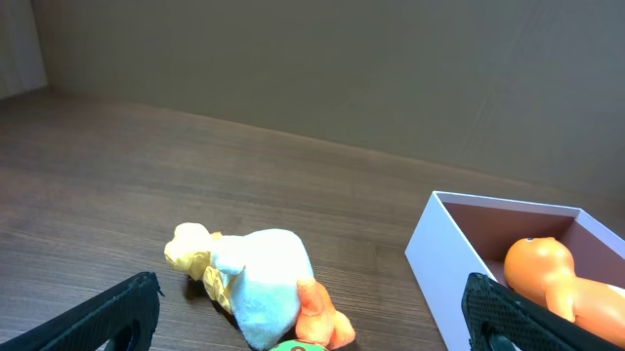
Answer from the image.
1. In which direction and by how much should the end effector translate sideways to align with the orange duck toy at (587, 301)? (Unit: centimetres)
Right 24.7 cm
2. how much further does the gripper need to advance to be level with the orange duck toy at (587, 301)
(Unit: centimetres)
13.4 cm
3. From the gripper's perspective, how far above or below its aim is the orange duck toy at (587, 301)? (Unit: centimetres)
Down 15.3 cm
